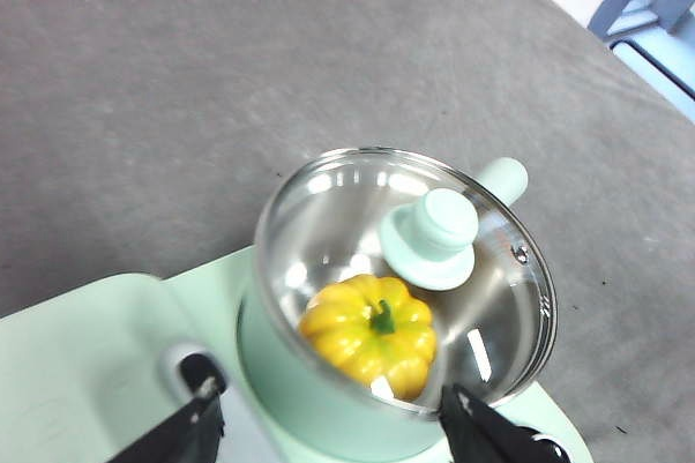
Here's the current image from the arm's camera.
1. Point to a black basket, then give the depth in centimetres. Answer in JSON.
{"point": null, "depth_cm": null}
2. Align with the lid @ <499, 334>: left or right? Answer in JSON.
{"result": "right"}
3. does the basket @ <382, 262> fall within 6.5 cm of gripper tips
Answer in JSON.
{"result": null}
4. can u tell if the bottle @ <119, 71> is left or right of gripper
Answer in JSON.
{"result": null}
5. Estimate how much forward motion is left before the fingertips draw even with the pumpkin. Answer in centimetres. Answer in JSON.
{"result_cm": 15.1}
